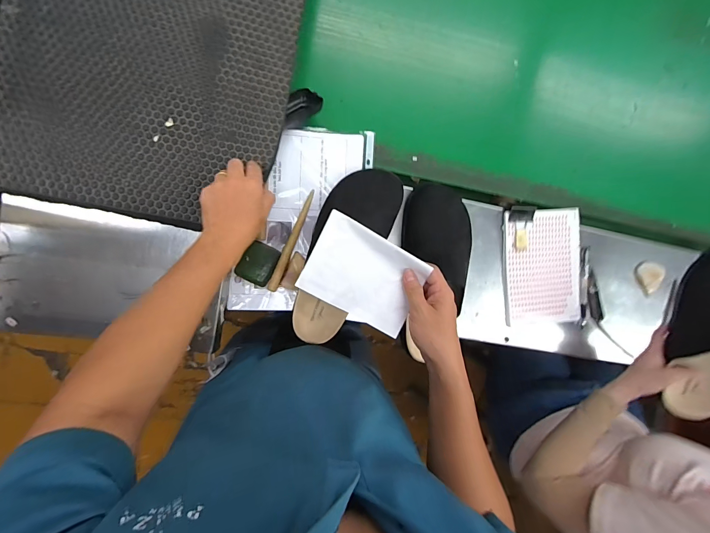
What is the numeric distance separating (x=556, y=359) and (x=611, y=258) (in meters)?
0.272

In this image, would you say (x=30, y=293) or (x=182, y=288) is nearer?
(x=182, y=288)

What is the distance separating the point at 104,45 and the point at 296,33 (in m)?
0.263

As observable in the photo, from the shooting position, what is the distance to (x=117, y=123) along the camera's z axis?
0.463m

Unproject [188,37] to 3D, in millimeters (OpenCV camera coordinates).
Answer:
(-237, -325, 471)

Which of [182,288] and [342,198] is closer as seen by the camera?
[182,288]

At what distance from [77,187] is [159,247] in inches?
5.04

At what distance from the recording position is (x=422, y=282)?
429mm

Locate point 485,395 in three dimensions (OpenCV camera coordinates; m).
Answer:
(0.349, 0.346, 0.889)

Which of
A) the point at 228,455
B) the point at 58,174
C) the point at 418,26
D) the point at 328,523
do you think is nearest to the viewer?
the point at 328,523

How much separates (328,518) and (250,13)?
60.5 cm

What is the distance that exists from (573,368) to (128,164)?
97.7 cm

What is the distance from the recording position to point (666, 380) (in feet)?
1.804

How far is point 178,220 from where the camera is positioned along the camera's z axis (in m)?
0.480

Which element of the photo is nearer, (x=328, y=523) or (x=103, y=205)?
(x=328, y=523)

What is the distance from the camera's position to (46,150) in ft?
1.477

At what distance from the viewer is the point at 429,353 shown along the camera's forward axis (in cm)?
38.8

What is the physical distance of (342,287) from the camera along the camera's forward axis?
43.5 cm

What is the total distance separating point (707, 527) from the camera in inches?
16.80

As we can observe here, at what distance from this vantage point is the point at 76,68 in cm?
45.0

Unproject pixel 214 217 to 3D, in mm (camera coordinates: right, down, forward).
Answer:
(-170, -59, 403)

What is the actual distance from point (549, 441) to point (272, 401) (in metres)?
0.555

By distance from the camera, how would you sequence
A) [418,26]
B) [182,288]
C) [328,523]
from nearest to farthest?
[328,523] < [182,288] < [418,26]
